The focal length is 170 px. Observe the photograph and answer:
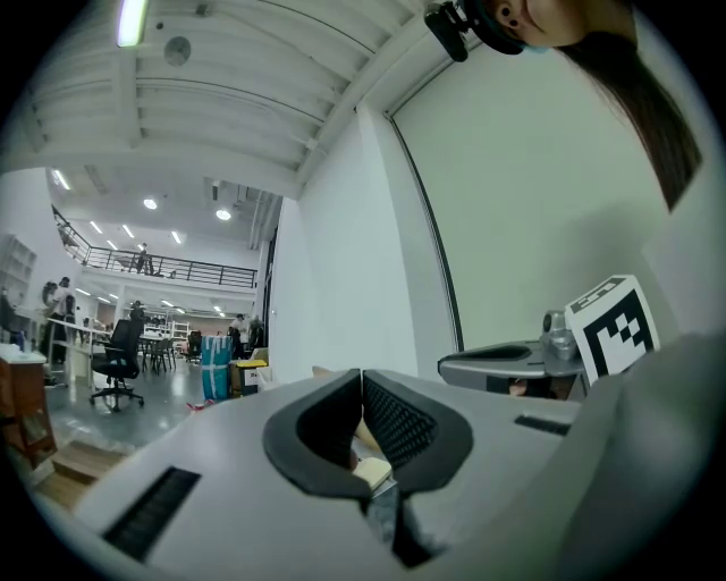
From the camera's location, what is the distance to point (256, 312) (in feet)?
17.472

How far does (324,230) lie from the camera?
3.483 ft

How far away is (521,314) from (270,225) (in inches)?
265.21

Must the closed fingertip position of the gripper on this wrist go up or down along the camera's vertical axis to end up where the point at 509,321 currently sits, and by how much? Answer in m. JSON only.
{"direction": "down", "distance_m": 0.046}

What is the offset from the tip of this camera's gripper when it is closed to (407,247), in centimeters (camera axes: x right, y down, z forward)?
(13.0, -17.4, 39.4)

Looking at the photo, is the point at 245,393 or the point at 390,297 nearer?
the point at 390,297

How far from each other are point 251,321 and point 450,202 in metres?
5.436

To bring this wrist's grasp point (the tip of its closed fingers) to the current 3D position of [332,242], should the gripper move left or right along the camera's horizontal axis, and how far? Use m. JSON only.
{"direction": "left", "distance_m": 0.175}

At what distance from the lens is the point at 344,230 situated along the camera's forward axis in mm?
850

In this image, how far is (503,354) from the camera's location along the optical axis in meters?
0.132

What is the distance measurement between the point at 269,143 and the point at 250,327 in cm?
458.8

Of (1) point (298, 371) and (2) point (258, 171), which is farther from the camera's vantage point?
(2) point (258, 171)

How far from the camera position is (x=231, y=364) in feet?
6.824

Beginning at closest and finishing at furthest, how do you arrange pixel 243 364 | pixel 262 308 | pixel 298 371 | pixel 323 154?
1. pixel 298 371
2. pixel 323 154
3. pixel 243 364
4. pixel 262 308

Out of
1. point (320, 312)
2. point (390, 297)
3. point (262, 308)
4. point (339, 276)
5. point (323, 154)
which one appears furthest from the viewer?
point (262, 308)

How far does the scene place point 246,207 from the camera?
191.91 inches

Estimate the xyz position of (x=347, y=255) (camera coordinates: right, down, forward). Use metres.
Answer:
(-0.069, -0.148, 0.786)

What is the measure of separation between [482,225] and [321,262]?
2.792ft

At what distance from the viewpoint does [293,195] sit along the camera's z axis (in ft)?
5.694

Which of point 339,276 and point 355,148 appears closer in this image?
point 339,276

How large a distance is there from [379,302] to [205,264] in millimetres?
7289

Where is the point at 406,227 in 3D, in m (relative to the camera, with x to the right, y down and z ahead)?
(0.145, -0.198, 0.535)

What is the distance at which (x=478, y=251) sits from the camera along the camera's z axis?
19.88 inches

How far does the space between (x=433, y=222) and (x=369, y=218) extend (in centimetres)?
27.3

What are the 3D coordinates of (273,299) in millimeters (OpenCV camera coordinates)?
(-1212, 157, 2186)

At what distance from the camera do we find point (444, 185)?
2.035ft

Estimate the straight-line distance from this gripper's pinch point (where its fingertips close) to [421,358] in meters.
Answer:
0.355
